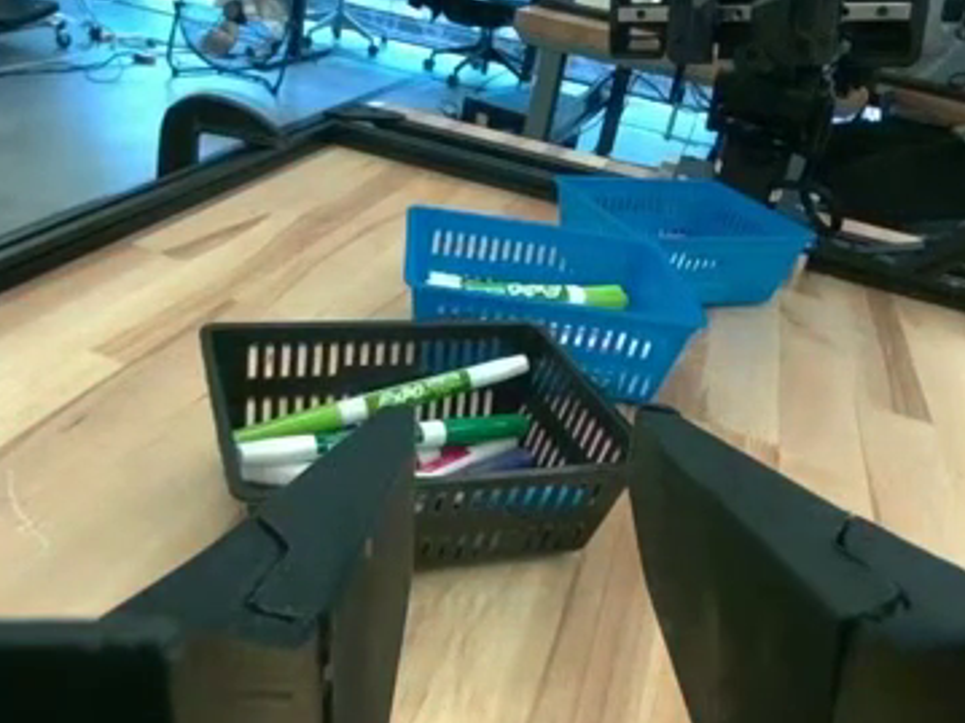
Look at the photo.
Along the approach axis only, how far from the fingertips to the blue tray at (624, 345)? 30.6 cm or so.
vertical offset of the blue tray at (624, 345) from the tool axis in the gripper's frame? Go 11.5 cm down.
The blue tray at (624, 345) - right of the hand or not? yes
